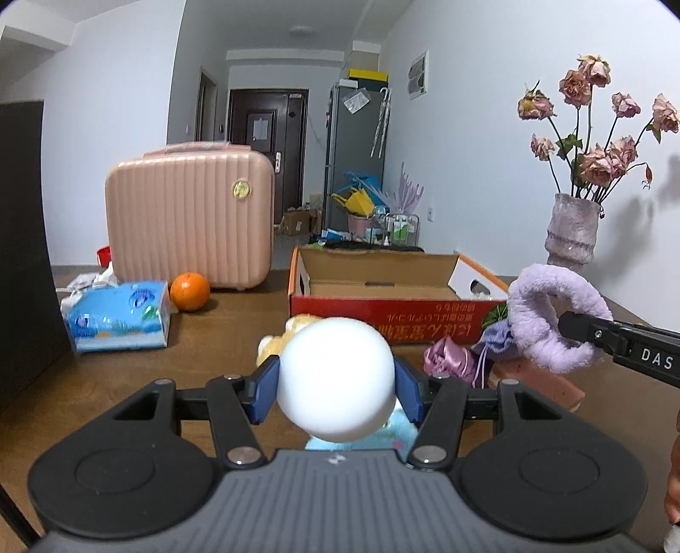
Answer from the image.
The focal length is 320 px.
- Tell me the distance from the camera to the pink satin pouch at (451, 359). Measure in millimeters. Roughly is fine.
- 290 millimetres.
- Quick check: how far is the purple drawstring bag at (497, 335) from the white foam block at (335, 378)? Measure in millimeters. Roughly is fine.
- 236 millimetres.
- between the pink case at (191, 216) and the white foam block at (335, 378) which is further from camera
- The pink case.
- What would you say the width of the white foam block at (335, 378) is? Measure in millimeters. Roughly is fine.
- 49 millimetres.
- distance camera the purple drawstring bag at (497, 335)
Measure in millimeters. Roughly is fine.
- 292 millimetres.
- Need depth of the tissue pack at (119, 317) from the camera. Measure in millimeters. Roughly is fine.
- 321 millimetres.
